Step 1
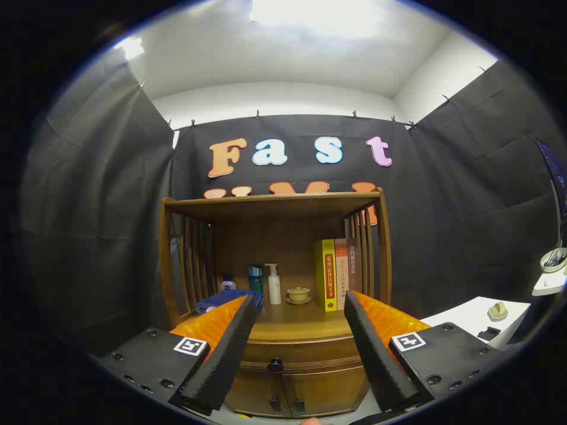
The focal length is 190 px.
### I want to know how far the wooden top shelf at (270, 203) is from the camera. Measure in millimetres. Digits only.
494

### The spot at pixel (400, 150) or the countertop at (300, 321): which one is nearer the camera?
countertop at (300, 321)

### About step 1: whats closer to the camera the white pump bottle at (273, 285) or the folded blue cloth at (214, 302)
folded blue cloth

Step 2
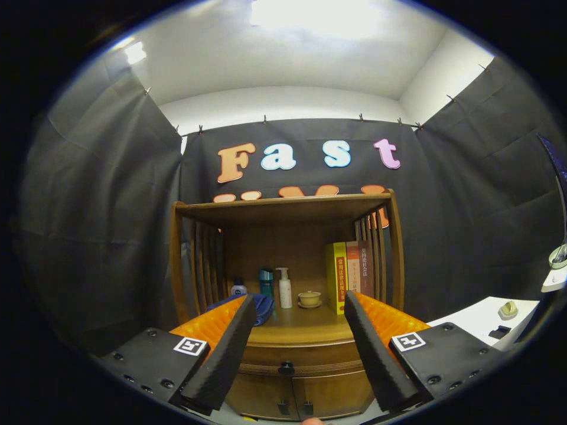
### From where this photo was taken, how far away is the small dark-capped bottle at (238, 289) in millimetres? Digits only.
690

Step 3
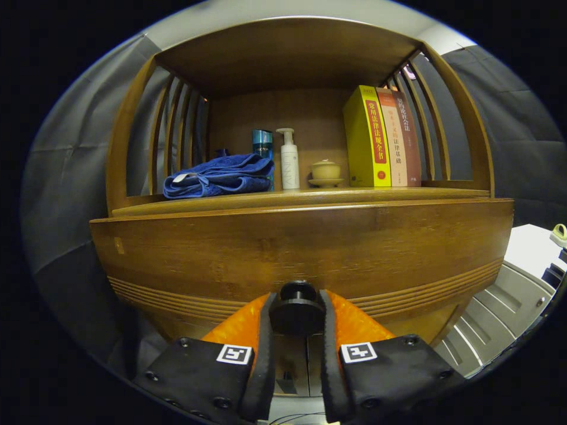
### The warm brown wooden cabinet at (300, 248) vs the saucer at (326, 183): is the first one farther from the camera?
No

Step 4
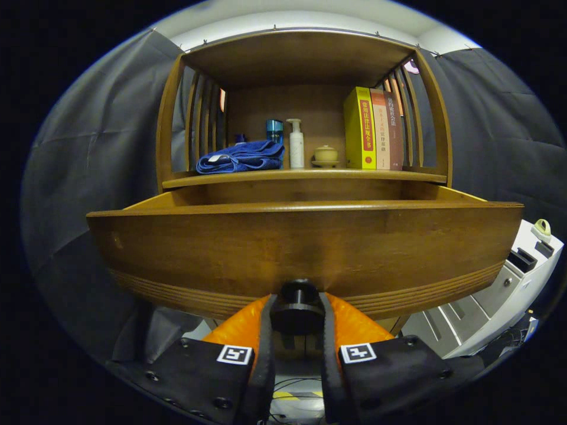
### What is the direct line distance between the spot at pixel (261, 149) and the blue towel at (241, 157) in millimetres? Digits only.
65

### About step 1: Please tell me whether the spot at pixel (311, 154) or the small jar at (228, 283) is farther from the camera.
spot at pixel (311, 154)

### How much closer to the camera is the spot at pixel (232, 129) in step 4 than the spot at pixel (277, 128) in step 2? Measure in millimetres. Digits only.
728

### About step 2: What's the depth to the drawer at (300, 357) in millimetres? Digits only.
333

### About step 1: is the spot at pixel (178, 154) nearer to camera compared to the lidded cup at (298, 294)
No

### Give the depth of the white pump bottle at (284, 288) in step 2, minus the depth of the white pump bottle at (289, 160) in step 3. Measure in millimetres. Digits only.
196

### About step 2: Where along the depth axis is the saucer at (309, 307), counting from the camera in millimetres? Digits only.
626

